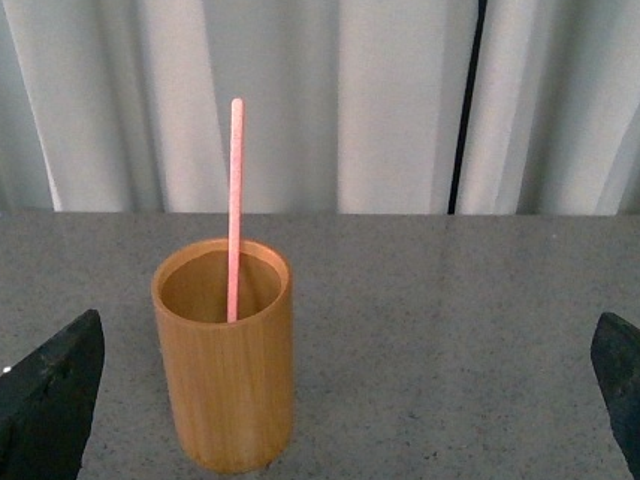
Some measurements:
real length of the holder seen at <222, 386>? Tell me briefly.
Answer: Best guess, 14.6 centimeters.
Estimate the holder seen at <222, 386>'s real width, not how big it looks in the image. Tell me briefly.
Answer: About 7.5 centimeters.
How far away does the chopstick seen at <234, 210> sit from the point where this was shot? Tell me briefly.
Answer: Depth: 37.0 centimeters.
